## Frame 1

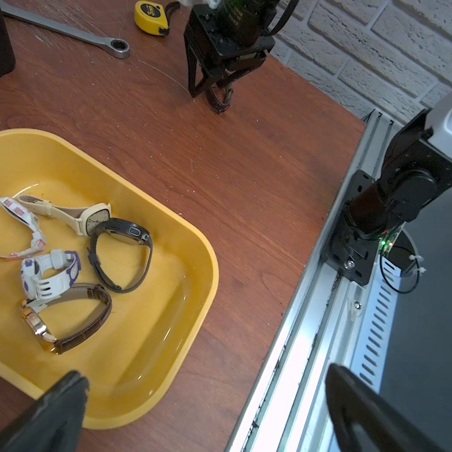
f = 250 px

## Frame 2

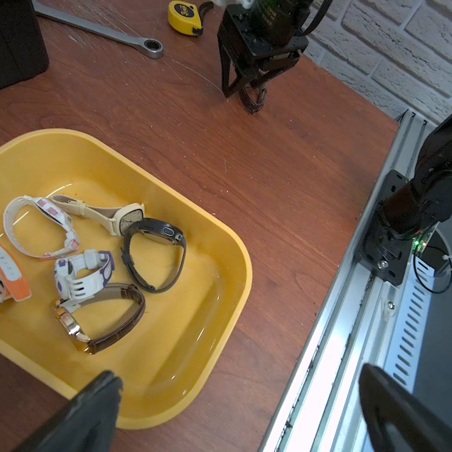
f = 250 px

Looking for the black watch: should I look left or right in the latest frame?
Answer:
Left
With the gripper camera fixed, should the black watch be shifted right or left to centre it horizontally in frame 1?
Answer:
Right
